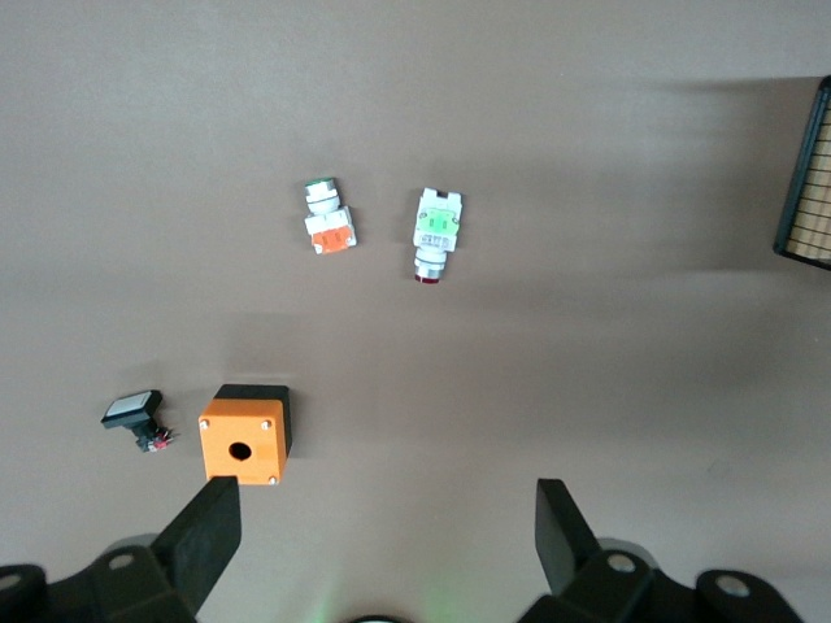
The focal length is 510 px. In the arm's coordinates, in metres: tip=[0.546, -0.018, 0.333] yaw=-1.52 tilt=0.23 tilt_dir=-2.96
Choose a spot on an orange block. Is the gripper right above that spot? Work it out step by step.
Orange block: pixel (247, 421)
Where the gripper would land: (396, 271)
Offset right in the image ~ -0.143 m
Offset up in the image ~ -0.126 m
Image right, in the arm's axes = (cos(yaw), sin(yaw)) = (cos(-1.52), sin(-1.52)) = (0.051, -0.999)
Image up, in the arm's axes = (-sin(yaw), cos(yaw)) = (0.999, 0.051)
Move = offset right * image right + offset up * image up = -0.143 * (0.051, -0.999) + (-0.126) * (0.999, 0.051) = (-0.133, 0.136) m
New position = tip + move = (0.546, -0.018) + (-0.133, 0.136) = (0.413, 0.118) m
Distance to move = sqrt((-0.133)**2 + 0.136**2) = 0.190 m
Lined up (within 0.02 m)? 0.190 >= 0.02, so no
